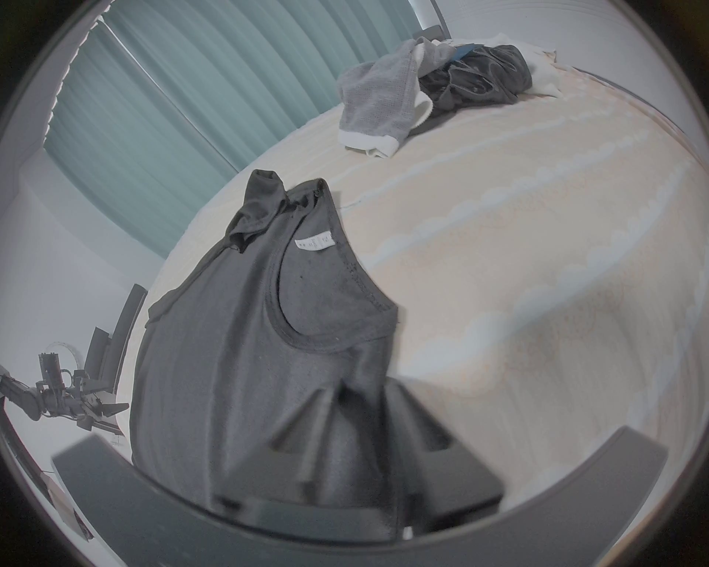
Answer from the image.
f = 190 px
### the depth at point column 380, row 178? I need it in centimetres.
approx. 18.1 cm

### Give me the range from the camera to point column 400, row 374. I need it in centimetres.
approx. 8.9 cm

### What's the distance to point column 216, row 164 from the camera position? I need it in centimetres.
approx. 119.1 cm

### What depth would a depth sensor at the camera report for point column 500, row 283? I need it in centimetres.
approx. 8.4 cm

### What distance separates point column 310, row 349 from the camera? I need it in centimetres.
approx. 13.9 cm

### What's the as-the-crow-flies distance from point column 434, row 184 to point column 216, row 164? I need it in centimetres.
approx. 180.7 cm

